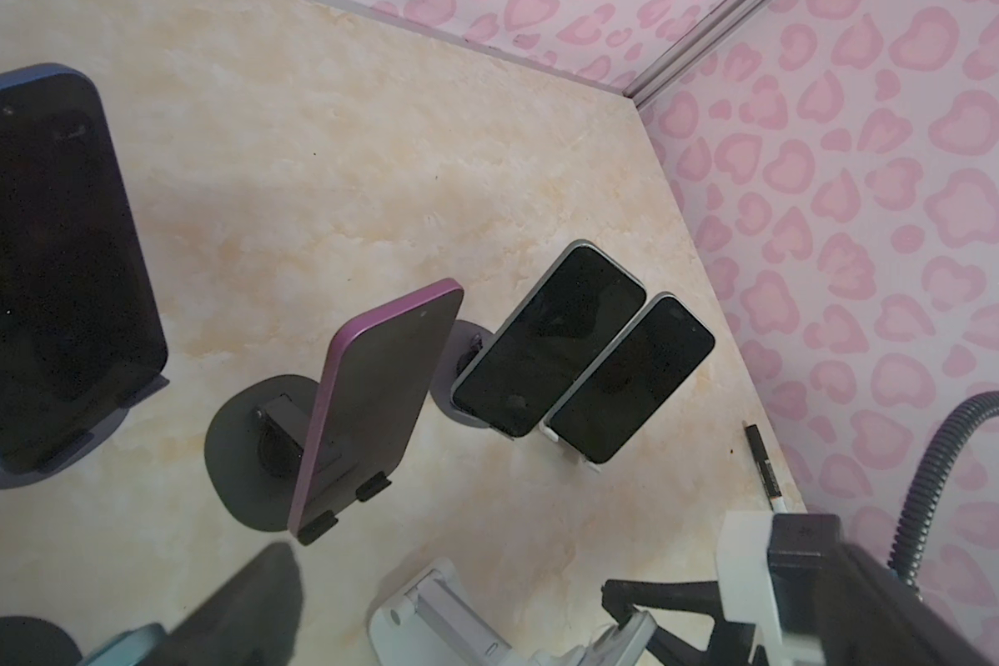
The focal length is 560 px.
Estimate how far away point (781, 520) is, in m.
0.222
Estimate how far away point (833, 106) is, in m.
0.758
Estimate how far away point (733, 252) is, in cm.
86.0
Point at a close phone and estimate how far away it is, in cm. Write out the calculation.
Location: (648, 362)
Opposite edges: (570, 445), (692, 314)
Size in the image = sqrt((692 - 570)^2 + (445 - 314)^2) = 179 px
True size: about 14.5 cm
Depth = focal length * true size / size in the image = 560 * 14.5 / 179 = 45.4 cm
